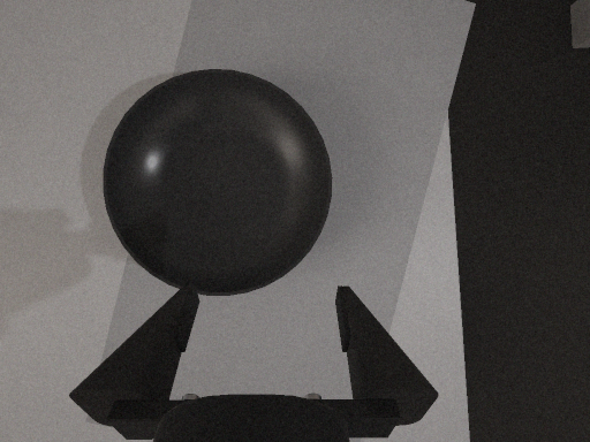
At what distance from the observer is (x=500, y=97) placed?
3.388 ft

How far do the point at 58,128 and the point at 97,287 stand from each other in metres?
0.153

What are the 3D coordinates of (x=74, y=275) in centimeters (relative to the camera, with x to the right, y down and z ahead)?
(-20.9, 5.2, 27.9)

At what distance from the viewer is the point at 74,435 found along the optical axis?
11.13 inches

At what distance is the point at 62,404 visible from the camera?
0.923 feet

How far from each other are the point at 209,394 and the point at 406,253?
9.40 inches

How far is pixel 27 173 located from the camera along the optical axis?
0.274 metres

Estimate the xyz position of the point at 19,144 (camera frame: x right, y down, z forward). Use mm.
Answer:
(-256, -71, 273)

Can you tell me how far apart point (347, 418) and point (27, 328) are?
1.084 feet

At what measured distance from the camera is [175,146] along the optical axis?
0.272 m

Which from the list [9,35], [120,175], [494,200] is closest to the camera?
[120,175]

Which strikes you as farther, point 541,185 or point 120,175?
point 541,185

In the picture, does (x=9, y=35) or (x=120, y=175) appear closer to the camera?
(x=120, y=175)

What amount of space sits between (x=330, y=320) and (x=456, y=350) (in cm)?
13.5

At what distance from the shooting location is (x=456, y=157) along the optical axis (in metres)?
1.030

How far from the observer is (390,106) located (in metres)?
0.290

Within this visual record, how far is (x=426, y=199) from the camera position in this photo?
0.295 m

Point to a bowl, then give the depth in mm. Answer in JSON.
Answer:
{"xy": [217, 182], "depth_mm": 279}
